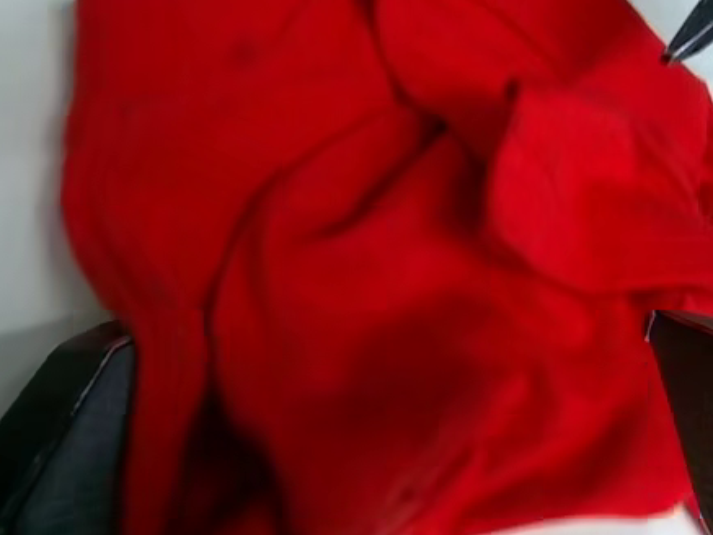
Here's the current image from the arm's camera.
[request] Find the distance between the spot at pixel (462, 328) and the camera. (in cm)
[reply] 12.4 cm or so.
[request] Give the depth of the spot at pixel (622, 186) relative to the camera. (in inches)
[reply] Close to 6.7 in.
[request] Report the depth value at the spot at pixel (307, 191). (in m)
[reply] 0.119 m.
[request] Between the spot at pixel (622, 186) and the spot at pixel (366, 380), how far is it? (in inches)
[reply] ~4.1 in
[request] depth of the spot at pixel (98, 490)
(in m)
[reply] Its depth is about 0.071 m.
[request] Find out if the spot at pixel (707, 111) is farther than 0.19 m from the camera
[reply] yes
